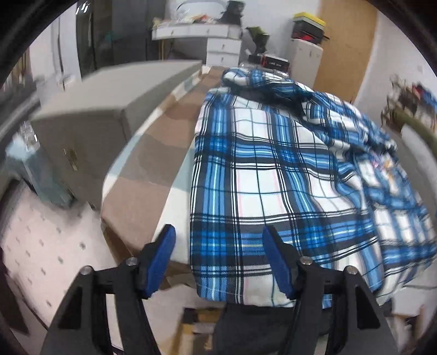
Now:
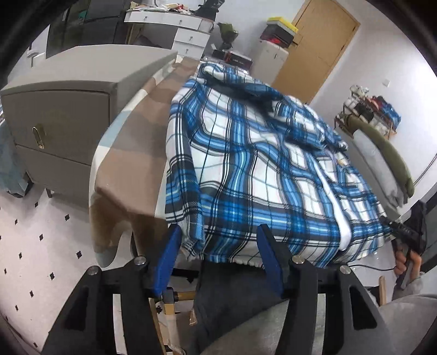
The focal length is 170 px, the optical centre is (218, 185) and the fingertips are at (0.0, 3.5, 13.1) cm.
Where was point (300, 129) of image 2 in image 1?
[338, 129]
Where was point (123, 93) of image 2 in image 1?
[135, 116]
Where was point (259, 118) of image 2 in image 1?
[295, 123]
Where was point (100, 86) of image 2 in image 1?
[111, 113]
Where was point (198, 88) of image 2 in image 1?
[217, 98]
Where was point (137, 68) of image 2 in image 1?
[149, 88]
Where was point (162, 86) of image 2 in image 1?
[184, 101]
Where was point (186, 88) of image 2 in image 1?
[205, 101]
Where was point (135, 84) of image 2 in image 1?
[149, 104]
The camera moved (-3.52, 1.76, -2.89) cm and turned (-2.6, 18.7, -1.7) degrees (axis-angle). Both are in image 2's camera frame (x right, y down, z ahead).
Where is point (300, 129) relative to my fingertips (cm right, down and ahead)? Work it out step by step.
In image 1: (338, 129)
Lens distortion: too large to triangulate
Depth by eye ≈ 28.6 cm
Right of the camera ≈ 15.7 cm
Down from the camera ≈ -10.8 cm
From the fingertips = (right, down, depth) - fingertips = (15.7, -10.8, 28.6) - (0.0, 3.5, 13.1) = (15.7, -14.3, 15.5) cm
Between the fingers? no
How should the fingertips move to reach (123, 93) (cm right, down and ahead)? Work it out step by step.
In image 1: (135, 116)
Lens distortion: too large to triangulate
Depth by eye ≈ 16.9 cm
Right of the camera ≈ -12.3 cm
Down from the camera ≈ -11.9 cm
From the fingertips = (right, down, depth) - fingertips = (-12.3, -11.9, 16.9) - (0.0, 3.5, 13.1) = (-12.3, -15.4, 3.8) cm
Between the fingers? no
